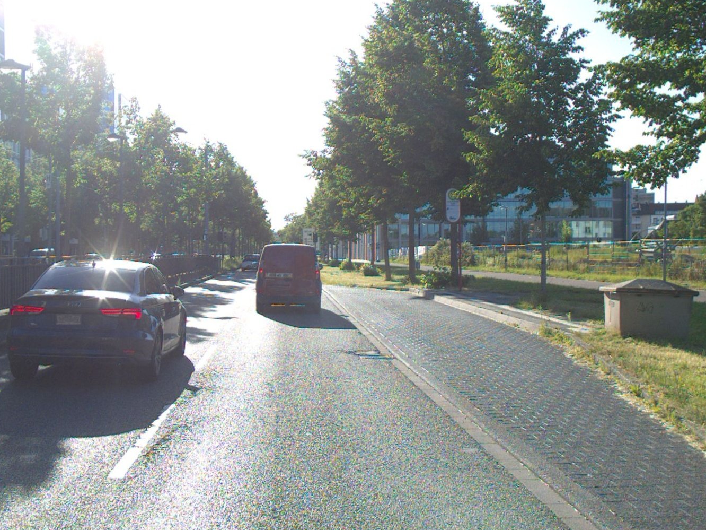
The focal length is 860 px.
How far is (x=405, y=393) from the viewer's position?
9812 millimetres

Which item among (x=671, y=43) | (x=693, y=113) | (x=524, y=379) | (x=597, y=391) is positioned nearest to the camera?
(x=597, y=391)

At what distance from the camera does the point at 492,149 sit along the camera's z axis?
2163cm

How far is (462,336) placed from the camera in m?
15.8

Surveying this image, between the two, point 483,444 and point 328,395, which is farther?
point 328,395

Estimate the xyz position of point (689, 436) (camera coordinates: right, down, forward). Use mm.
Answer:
(2719, 1320, 7114)

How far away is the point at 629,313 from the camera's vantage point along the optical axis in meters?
14.0

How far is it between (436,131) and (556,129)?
9.46m

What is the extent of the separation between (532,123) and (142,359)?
44.7 ft

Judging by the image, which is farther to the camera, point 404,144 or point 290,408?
point 404,144

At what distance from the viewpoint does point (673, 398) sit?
852 centimetres

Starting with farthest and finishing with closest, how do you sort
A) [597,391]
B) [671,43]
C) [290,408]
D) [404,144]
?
[404,144] → [671,43] → [597,391] → [290,408]

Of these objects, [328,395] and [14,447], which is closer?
[14,447]

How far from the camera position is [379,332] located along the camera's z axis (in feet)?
56.0

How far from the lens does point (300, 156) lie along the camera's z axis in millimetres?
51989

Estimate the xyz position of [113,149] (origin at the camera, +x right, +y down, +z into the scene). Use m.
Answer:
(-8.60, -3.96, 30.31)

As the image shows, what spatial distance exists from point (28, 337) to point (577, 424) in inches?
218

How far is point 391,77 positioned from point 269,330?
15667mm

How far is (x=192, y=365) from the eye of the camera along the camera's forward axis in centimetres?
1177

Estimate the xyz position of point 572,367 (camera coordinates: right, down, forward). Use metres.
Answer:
(2.84, 1.26, 11.27)

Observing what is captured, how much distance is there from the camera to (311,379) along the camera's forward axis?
35.3ft

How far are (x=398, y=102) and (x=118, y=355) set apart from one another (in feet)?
72.6

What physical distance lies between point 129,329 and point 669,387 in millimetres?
5641
